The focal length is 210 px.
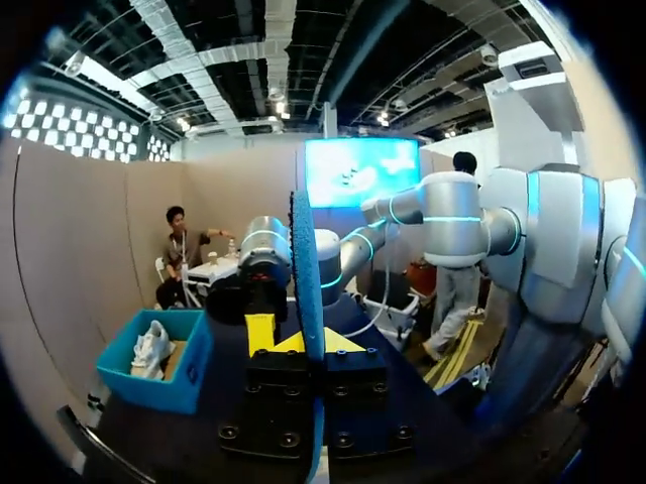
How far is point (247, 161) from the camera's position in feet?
6.91

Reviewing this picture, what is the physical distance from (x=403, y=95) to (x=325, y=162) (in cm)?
416.3

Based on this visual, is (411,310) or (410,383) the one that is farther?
(411,310)

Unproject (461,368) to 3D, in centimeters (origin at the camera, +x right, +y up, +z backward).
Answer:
(114.9, -99.0, -124.8)

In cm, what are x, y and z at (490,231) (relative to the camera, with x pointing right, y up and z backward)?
(34.6, 3.2, -33.6)

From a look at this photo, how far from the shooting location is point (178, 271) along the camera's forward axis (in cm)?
185.2

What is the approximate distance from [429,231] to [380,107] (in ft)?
20.71

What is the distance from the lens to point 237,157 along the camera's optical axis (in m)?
2.09

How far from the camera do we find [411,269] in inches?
69.64

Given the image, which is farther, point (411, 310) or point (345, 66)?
point (345, 66)

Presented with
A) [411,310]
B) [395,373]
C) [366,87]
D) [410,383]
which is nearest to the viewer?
[410,383]

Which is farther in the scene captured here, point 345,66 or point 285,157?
point 345,66

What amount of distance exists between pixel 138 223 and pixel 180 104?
13.977 feet

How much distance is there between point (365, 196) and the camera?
1.82 metres

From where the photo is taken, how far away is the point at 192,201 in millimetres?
2160

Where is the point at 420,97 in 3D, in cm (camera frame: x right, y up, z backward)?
(242.5, 365.1, -382.8)

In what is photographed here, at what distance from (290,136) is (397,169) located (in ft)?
17.65

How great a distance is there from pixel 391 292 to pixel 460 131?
594.0 centimetres

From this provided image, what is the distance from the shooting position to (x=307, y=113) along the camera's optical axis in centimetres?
558.3

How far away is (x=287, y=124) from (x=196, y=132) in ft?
9.58

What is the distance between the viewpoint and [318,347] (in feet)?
0.27

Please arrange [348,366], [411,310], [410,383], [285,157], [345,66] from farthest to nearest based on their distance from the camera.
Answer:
[345,66] > [285,157] > [411,310] > [410,383] > [348,366]

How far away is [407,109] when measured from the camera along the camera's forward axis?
462.1cm
